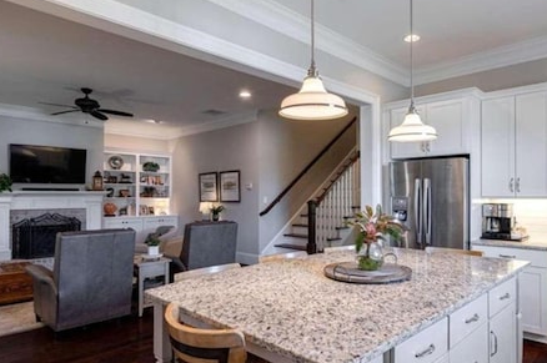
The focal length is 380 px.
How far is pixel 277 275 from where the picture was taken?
2.29 m

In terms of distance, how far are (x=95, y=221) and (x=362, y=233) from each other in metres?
7.24

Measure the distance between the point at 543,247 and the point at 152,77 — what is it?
5.04 meters

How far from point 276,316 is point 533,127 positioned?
358 cm

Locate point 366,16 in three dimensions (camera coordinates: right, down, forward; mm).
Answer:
(858, -1499, 3408)

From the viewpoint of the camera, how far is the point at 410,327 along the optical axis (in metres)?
1.33

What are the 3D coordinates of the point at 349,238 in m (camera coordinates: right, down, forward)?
(1.27, 0.96, 6.16)

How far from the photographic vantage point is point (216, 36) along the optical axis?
295 centimetres

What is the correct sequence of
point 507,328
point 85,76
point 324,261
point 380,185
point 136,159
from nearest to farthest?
point 507,328, point 324,261, point 380,185, point 85,76, point 136,159

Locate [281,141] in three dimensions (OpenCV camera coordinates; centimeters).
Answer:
(19, -79, 758)

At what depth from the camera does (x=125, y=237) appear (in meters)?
4.12

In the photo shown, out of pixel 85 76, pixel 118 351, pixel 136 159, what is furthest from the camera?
pixel 136 159

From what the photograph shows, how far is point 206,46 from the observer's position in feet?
9.39

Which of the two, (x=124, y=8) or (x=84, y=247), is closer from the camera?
(x=124, y=8)

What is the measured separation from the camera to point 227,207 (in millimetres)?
7911

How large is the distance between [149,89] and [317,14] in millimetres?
3408

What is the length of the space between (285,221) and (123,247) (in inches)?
152

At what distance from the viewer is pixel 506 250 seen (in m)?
3.49

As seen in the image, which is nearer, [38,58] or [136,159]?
[38,58]

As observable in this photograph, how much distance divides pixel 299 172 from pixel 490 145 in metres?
4.30

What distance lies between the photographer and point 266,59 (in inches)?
128

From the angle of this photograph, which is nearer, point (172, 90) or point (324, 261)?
point (324, 261)

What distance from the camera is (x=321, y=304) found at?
1.64 m
